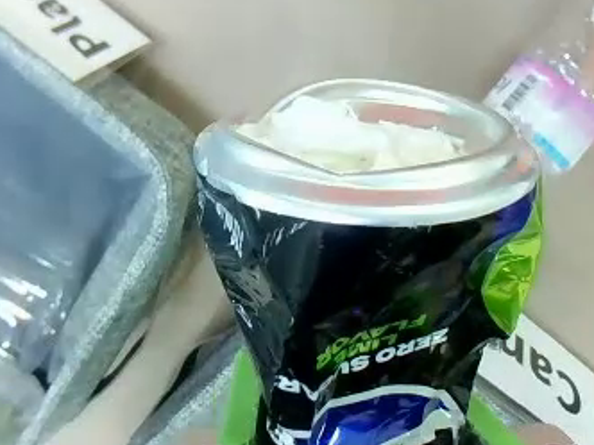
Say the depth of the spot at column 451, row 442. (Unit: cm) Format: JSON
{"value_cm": 12.7}
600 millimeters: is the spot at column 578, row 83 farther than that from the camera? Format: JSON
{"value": false}
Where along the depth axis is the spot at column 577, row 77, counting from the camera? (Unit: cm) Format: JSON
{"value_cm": 30.1}
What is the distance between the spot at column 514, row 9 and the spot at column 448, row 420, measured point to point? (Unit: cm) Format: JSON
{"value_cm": 25.4}
